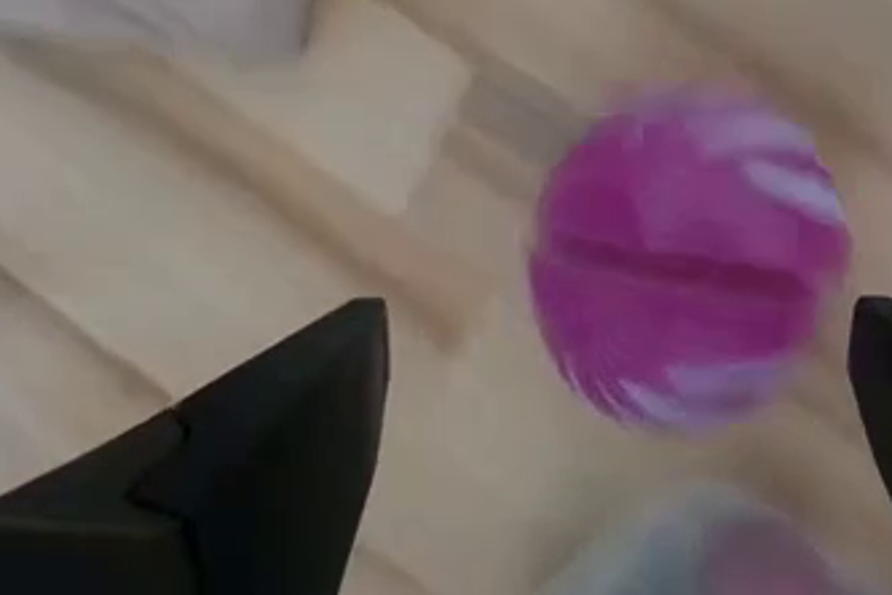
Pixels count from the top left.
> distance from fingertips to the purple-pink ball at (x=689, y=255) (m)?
around 0.018 meters
